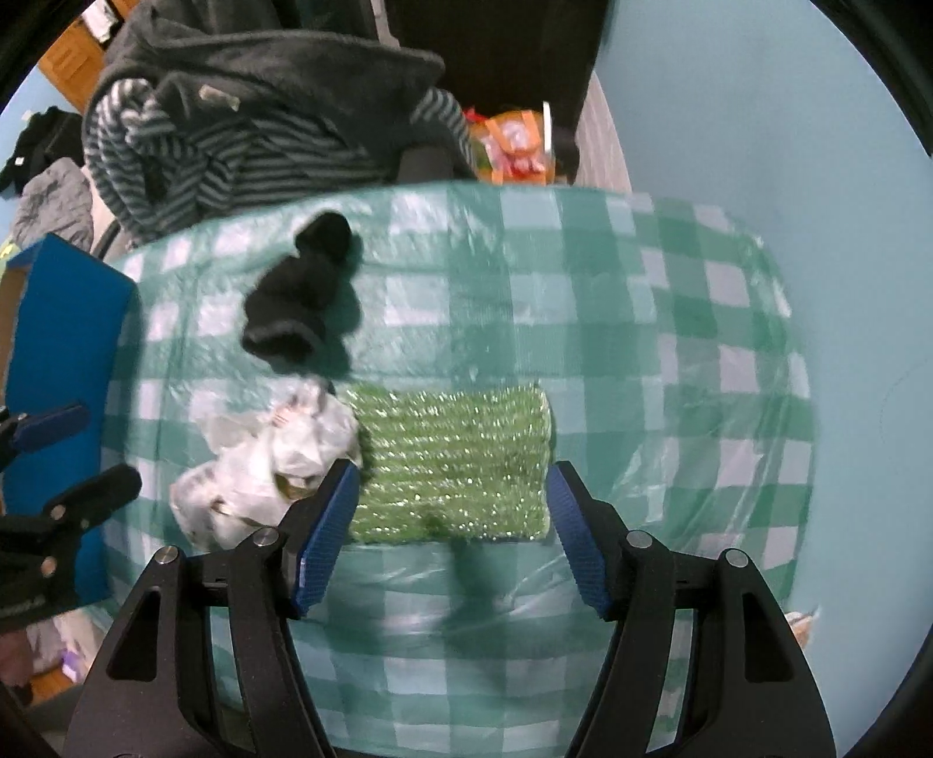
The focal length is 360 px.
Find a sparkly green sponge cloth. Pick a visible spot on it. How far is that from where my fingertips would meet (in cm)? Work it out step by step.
Where the fingertips would meet: pixel (454, 477), depth ~ 12.9 cm
Sparkly green sponge cloth: pixel (449, 461), depth ~ 16.7 cm
Ahead = object depth - fingertip depth = 16.7 - 12.9 = 3.8 cm
Right of the fingertips ~ -0.2 cm
Down from the fingertips ~ 0.3 cm
Distance = sqrt(ahead**2 + right**2 + down**2) = sqrt(3.8**2 + (-0.2)**2 + 0.3**2) = 3.8 cm
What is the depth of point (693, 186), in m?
0.324
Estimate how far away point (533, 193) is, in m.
0.205
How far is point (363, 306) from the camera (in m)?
0.198
